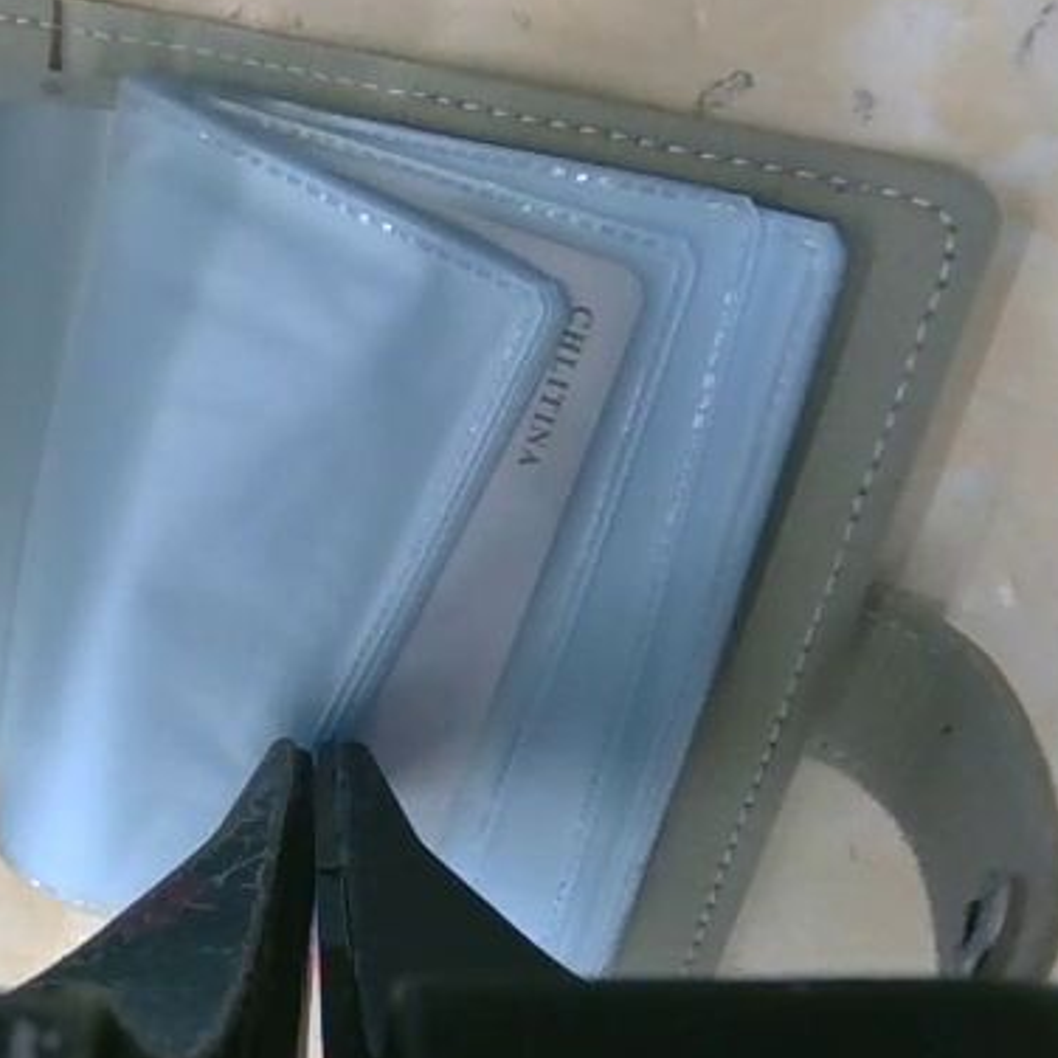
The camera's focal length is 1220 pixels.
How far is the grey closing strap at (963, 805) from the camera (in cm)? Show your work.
Real span ≈ 4.0 cm
Edge pixels: (862, 635), (1055, 959)
Apparent span = √((1055 − 862)² + (959 − 635)²) = 377 px
Distance from the camera = focal length × real span ÷ apparent span = 1220 × 4.0 ÷ 377 = 12.9 cm
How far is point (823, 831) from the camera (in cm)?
14.0
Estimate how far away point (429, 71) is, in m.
0.129
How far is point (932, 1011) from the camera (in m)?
0.034
